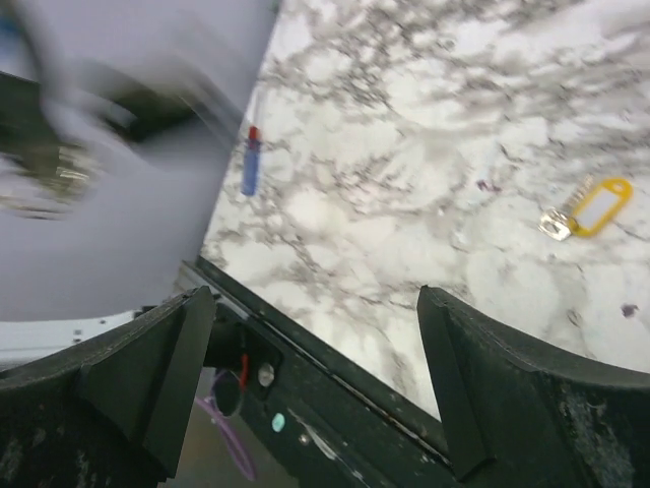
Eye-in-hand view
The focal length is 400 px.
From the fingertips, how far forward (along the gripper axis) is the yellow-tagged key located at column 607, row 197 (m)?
Approximately 0.128m.
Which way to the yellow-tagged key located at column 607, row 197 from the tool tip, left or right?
Right.
